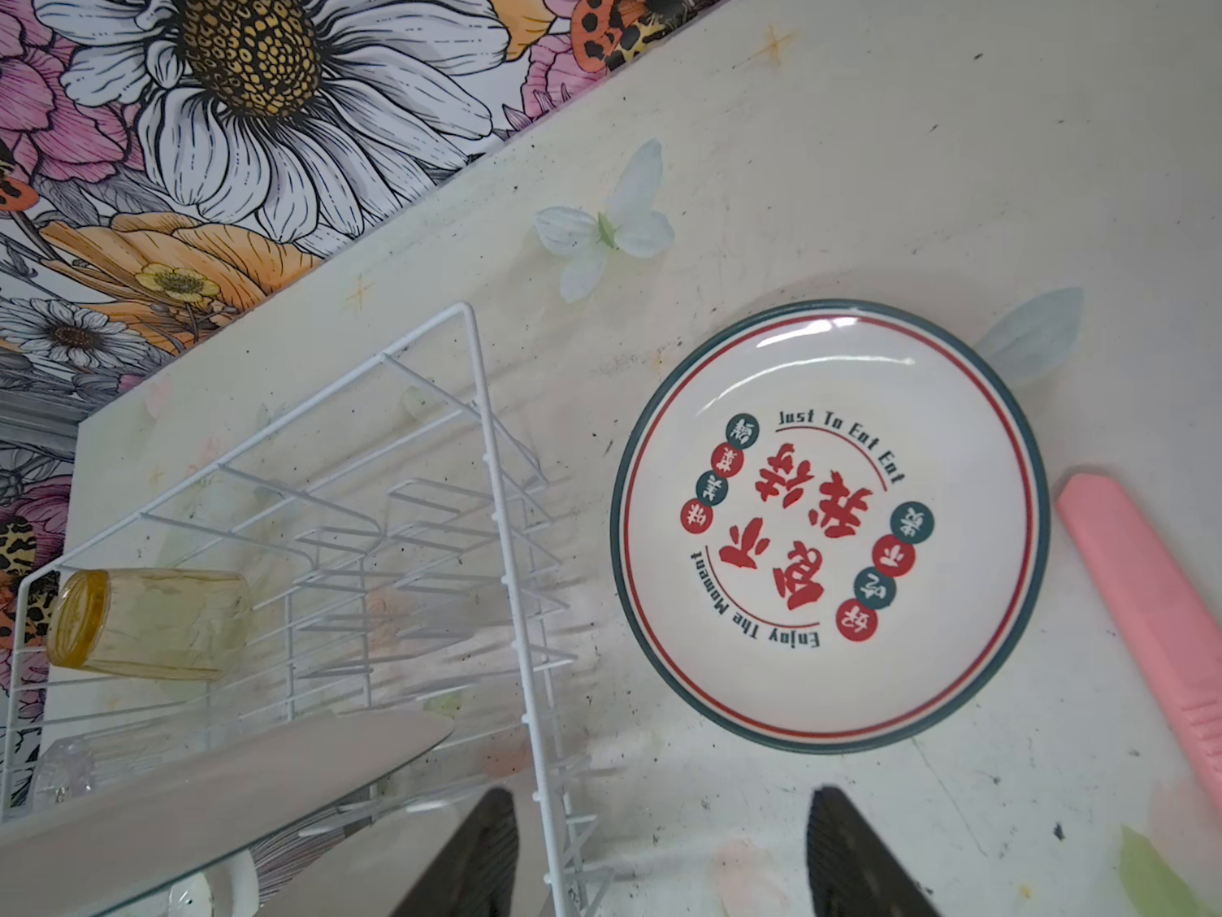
> How much is the width of the plate at (830, 509)? (in cm) Roughly is fine. Just the number.
20
> Which one is more in the foreground, the plate at (830, 509) or the dish rack?
plate
